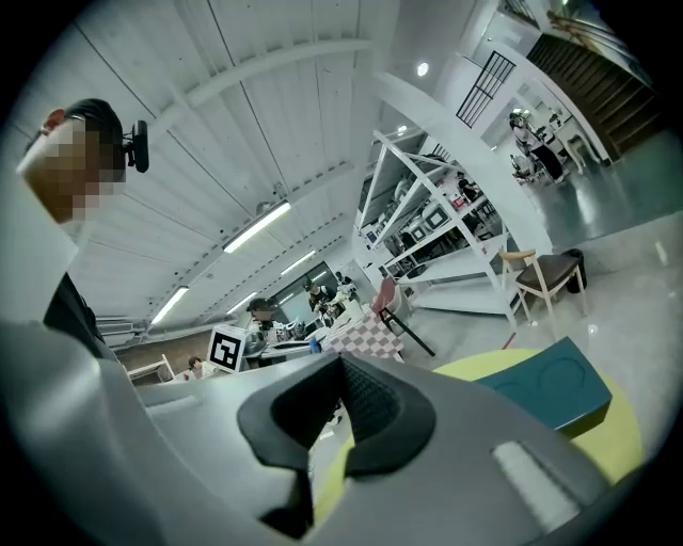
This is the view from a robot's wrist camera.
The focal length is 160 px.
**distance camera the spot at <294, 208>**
Somewhere near 287 cm.

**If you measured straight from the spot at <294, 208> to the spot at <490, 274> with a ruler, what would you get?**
I'd say 303 cm.

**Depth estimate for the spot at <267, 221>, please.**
I'd say 212 cm.

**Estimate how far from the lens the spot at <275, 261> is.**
About 426 cm.

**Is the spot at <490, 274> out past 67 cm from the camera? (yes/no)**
Yes.

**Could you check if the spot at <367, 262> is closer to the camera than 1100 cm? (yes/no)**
Yes.

